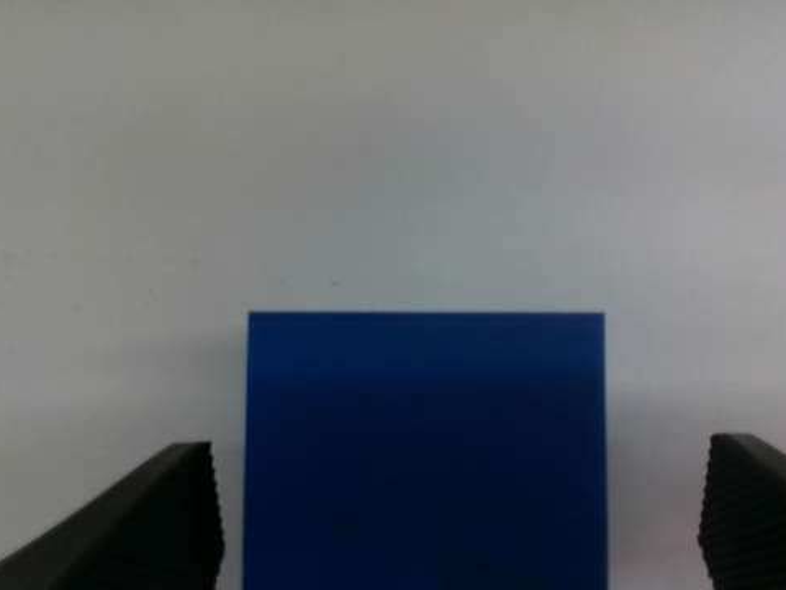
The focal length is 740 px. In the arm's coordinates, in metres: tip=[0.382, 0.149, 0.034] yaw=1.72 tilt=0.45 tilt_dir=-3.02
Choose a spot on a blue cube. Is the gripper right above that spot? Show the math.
Blue cube: at (424, 443)
Spot straight below the gripper: (471, 498)
Error right in the picture ≈ -0.008 m
Error up in the picture ≈ 0.010 m
Picture right, in the arm's axes = (cos(yaw), sin(yaw)) = (cos(1.72), sin(1.72)) = (-0.149, 0.989)
Picture up, in the arm's axes = (-sin(yaw), cos(yaw)) = (-0.989, -0.149)
Move = error right · picture right + error up · picture up = -0.008 · (-0.149, 0.989) + 0.010 · (-0.989, -0.149) = (-0.009, -0.009) m
Goal = tip + move = (0.382, 0.149) + (-0.009, -0.009) = (0.373, 0.140) m
Length of the move = √((-0.009)² + (-0.009)²) = 0.013 m
Lined up (within 0.02 m)? 0.013 < 0.02, so yes
